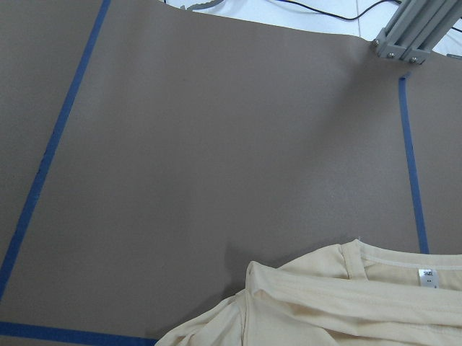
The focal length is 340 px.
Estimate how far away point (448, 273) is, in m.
0.341
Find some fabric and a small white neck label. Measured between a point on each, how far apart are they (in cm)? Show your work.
Fabric: at (355, 292), depth ≈ 32.1 cm
Small white neck label: at (429, 275), depth ≈ 33.7 cm
Difference across the image ≈ 8.1 cm
Depth difference = 33.7 - 32.1 = 1.6 cm
Total distance = √(difference across the image² + depth difference²) = √(8.1² + 1.6²) = 8.3 cm
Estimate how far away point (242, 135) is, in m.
0.381
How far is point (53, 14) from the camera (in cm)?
41.8
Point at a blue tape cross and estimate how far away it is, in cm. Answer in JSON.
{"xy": [401, 84], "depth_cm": 44.3}
